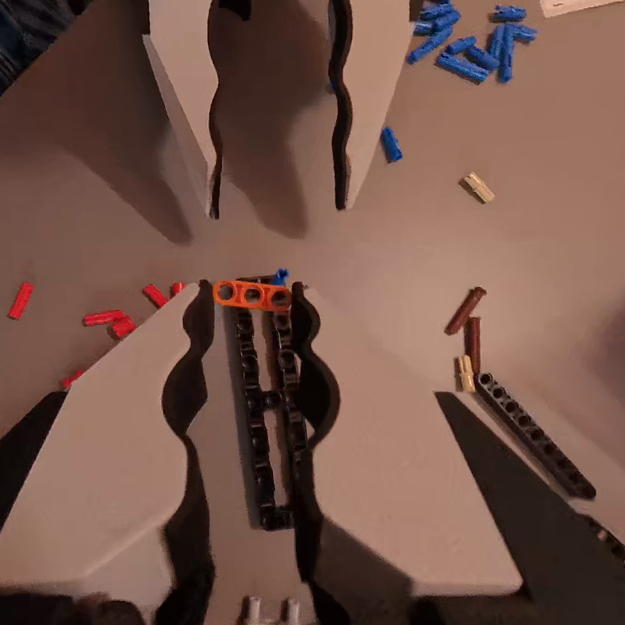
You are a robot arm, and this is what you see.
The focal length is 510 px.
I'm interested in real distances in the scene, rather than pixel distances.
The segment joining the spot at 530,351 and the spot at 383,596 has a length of 0.196 m.
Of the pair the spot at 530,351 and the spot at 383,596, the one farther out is the spot at 530,351.
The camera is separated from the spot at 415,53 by 0.248 m.
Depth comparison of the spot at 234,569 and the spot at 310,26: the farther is the spot at 310,26.
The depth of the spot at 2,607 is 0.054 m.
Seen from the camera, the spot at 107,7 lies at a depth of 0.226 m.
